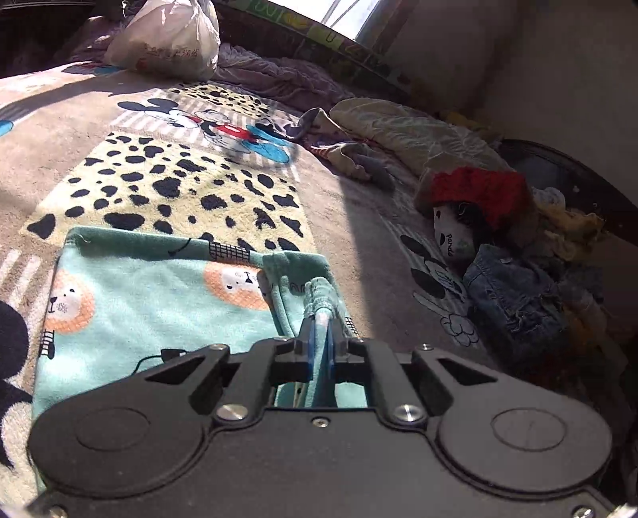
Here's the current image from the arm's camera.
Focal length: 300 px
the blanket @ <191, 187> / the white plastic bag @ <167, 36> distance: 711 mm
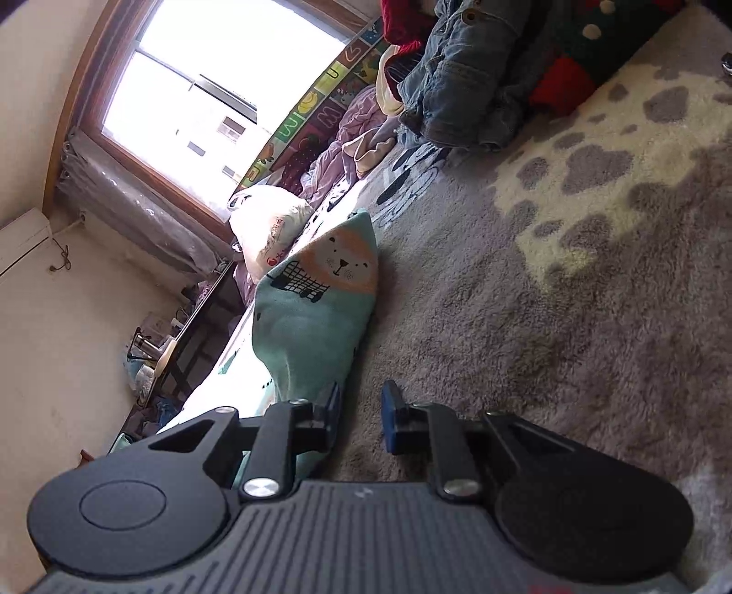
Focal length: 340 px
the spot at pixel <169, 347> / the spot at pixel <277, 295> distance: 1494 mm
